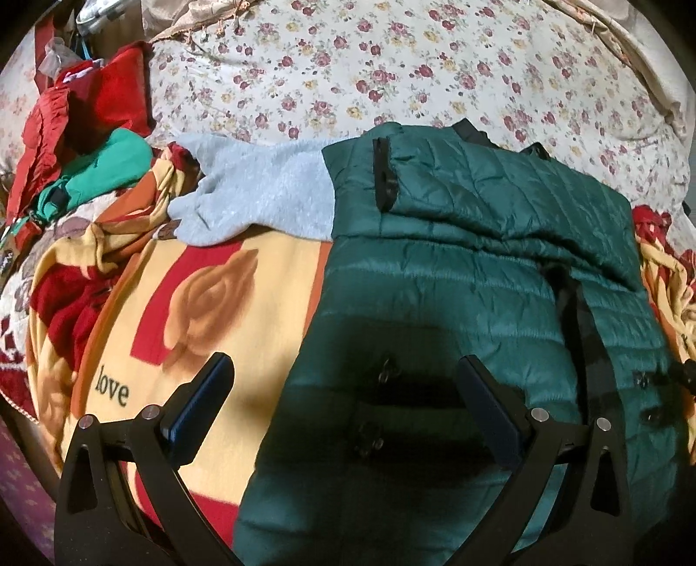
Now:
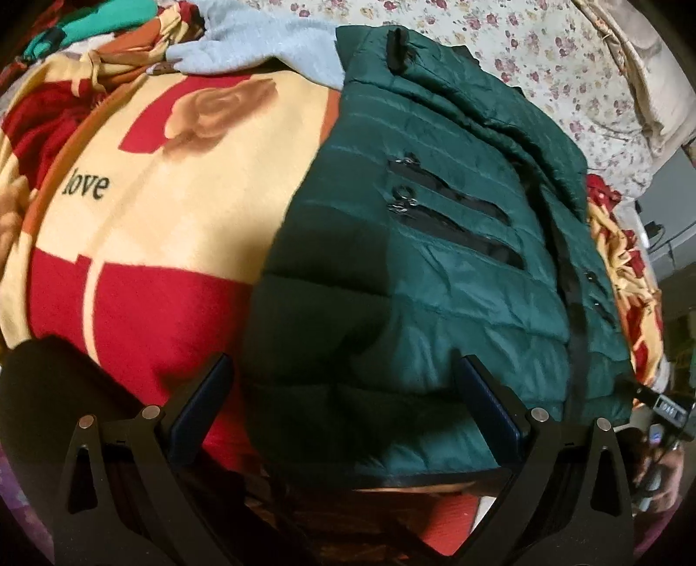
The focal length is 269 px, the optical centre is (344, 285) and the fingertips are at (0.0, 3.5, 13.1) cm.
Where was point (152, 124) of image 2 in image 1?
[154, 327]
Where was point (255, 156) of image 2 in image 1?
[240, 381]
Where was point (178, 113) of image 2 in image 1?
[173, 314]
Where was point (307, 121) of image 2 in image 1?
[288, 319]
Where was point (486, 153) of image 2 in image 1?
[505, 284]
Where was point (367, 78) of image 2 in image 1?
[352, 229]
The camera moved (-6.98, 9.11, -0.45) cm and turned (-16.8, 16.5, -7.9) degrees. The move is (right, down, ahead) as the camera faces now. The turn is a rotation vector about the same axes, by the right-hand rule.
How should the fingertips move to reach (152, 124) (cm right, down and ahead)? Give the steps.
Match in image 1: (154, 327)
Lens distortion: too large to triangulate
Depth by eye: about 14.8 cm
Right of the camera: about -15.7 cm
Down from the camera: about -13.2 cm
Offset = (right, down, depth) - fingertips = (-15.7, -13.2, 14.8) - (0.0, 3.5, 13.1) = (-15.7, -16.7, 1.7) cm
Is that point where the fingertips would close? no
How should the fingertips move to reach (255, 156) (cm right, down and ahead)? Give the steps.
Match in image 1: (240, 381)
Lens distortion: too large to triangulate
Depth by eye: about 15.0 cm
Right of the camera: about -5.6 cm
Down from the camera: about -8.2 cm
Offset = (right, down, depth) - fingertips = (-5.6, -8.2, 15.0) - (0.0, 3.5, 13.1) = (-5.6, -11.7, 1.9) cm
Is that point where the fingertips would close? no
